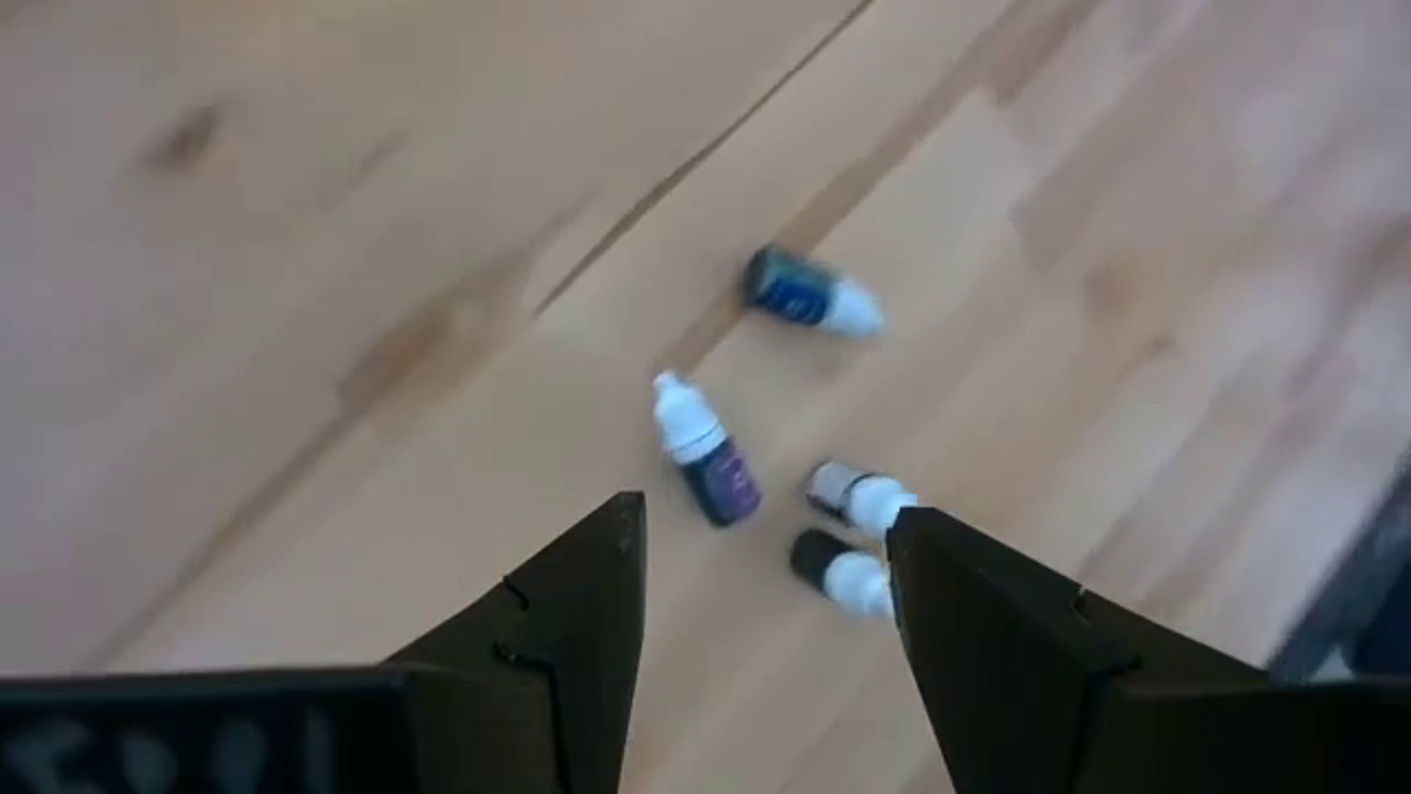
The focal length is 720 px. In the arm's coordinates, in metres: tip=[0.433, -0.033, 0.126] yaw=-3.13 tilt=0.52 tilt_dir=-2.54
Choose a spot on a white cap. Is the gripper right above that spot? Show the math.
White cap: pixel (854, 318)
Spot straight below the gripper: (584, 446)
Error right in the picture ≈ 0.079 m
Error up in the picture ≈ 0.037 m
Picture right, in the arm's axes = (cos(yaw), sin(yaw)) = (cos(-3.13), sin(-3.13)) = (-1.000, -0.012)
Picture up, in the arm's axes = (-sin(yaw), cos(yaw)) = (0.012, -1.000)
Move = error right × picture right + error up × picture up = 0.079 × (-1.000, -0.012) + 0.037 × (0.012, -1.000) = (-0.079, -0.038) m
Goal = tip + move = (0.433, -0.033) + (-0.079, -0.038) = (0.354, -0.071) m
Length of the move = √((-0.079)² + (-0.038)²) = 0.088 m
Lined up (within 0.02 m)? 0.088 ≥ 0.02, so no
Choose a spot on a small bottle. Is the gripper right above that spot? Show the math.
Small bottle: pixel (697, 444)
Spot straight below the gripper: (584, 446)
Error right in the picture ≈ 0.028 m
Error up in the picture ≈ 0.001 m
Picture right, in the arm's axes = (cos(yaw), sin(yaw)) = (cos(-3.13), sin(-3.13)) = (-1.000, -0.012)
Picture up, in the arm's axes = (-sin(yaw), cos(yaw)) = (0.012, -1.000)
Move = error right × picture right + error up × picture up = 0.028 × (-1.000, -0.012) + 0.001 × (0.012, -1.000) = (-0.028, -0.001) m
Goal = tip + move = (0.433, -0.033) + (-0.028, -0.001) = (0.405, -0.034) m
Length of the move = √((-0.028)² + (-0.001)²) = 0.028 m
Lined up (within 0.02 m)? 0.028 ≥ 0.02, so no
